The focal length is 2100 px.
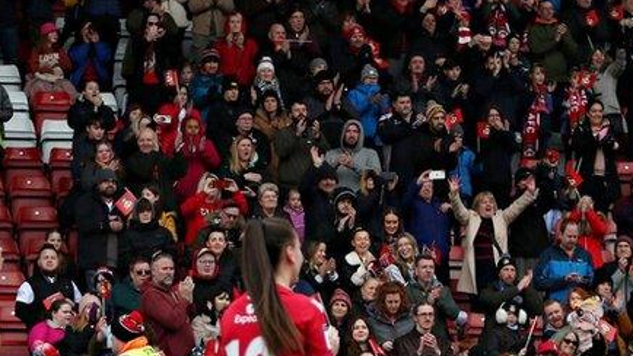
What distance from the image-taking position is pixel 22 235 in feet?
76.0

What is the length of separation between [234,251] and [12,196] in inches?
134

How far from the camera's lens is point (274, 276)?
32.2 ft

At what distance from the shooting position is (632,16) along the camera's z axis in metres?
27.3

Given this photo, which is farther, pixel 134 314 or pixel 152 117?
pixel 152 117

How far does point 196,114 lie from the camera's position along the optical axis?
23332mm

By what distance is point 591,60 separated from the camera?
2648cm

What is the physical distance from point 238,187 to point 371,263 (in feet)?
6.91

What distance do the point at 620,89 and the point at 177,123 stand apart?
20.9 ft

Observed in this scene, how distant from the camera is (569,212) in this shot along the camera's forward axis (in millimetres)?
23807

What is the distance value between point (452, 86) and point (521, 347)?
4.88 m

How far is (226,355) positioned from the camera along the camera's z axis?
9.89 metres

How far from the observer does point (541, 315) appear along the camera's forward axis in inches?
859

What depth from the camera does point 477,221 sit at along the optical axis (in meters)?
23.5

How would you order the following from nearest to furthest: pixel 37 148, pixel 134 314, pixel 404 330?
pixel 134 314 → pixel 404 330 → pixel 37 148

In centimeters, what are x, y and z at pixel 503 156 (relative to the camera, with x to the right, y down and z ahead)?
(216, -24, 2433)

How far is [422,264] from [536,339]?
1389mm

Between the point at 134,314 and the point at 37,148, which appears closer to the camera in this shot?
the point at 134,314

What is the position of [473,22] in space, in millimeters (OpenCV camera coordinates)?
(1972, -1952, 26579)

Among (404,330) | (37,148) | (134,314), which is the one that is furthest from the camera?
(37,148)

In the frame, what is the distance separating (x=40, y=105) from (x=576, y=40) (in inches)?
276

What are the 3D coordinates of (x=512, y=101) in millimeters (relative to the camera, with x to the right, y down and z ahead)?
(2339, -912, 25172)

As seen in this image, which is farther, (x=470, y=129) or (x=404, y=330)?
(x=470, y=129)
